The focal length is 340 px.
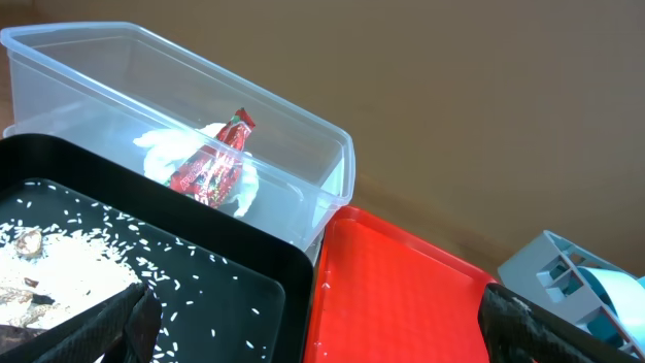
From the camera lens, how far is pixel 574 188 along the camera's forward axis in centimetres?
62.0

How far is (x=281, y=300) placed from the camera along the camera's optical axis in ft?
1.007

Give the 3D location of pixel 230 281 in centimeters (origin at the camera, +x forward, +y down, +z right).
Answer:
(29.6, 8.9, -8.2)

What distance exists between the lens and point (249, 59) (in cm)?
55.4

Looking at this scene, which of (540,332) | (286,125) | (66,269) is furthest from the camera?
(286,125)

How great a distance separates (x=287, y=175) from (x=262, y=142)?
19.1 cm

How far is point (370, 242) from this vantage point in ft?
1.485

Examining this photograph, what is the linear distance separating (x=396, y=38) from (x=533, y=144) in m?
0.308

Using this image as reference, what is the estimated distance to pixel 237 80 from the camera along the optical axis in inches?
16.39

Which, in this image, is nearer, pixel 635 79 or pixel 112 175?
pixel 112 175

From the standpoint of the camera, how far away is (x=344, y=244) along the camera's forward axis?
1.386 feet

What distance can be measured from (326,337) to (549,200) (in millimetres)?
557

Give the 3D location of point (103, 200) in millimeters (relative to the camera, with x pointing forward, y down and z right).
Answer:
(298, 17, -198)

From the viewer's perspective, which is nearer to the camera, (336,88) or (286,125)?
(286,125)

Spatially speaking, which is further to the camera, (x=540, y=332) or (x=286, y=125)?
(x=286, y=125)

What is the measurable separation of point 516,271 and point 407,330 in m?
0.289

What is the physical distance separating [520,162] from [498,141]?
6.2 centimetres

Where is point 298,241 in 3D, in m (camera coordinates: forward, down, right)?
(0.326, 0.059, -0.024)

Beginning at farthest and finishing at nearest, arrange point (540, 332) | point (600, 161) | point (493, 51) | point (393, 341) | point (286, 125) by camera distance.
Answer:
1. point (600, 161)
2. point (493, 51)
3. point (286, 125)
4. point (393, 341)
5. point (540, 332)

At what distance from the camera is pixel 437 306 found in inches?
16.02

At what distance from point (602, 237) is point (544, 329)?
79.0 centimetres

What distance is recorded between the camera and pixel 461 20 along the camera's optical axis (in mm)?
507

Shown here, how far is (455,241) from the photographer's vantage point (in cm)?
58.7
